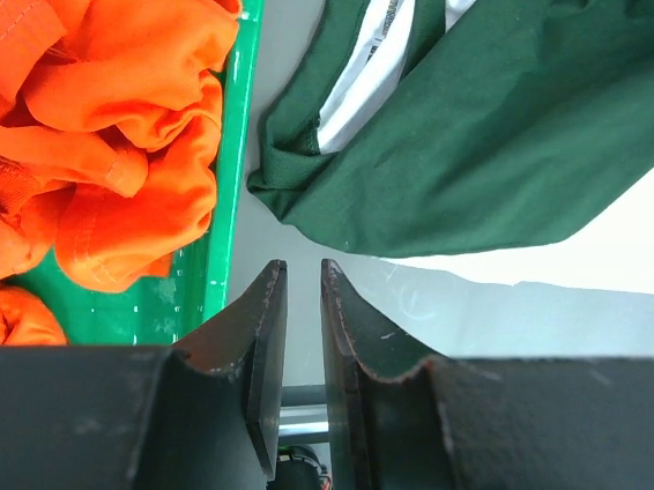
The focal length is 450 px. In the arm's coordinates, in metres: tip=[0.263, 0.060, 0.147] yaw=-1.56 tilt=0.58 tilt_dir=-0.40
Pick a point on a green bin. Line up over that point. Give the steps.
Green bin: at (158, 310)
Spot straight below the gripper: (249, 173)
Error right in the image ~ -0.062 m
Error up in the image ~ -0.086 m
Image right, in the arm's axes = (cos(yaw), sin(yaw)) = (cos(-1.56), sin(-1.56)) = (0.011, -1.000)
Image up, in the arm's axes = (-sin(yaw), cos(yaw)) = (1.000, 0.011)
Move = error right * image right + error up * image up = -0.062 * (0.011, -1.000) + (-0.086) * (1.000, 0.011) = (-0.087, 0.061) m
New position = tip + move = (0.263, 0.060) + (-0.087, 0.061) = (0.176, 0.121) m
Length of the move = sqrt((-0.087)**2 + 0.061**2) = 0.106 m
Lined up before the move (within 0.02 m)? 0.106 >= 0.02, so no
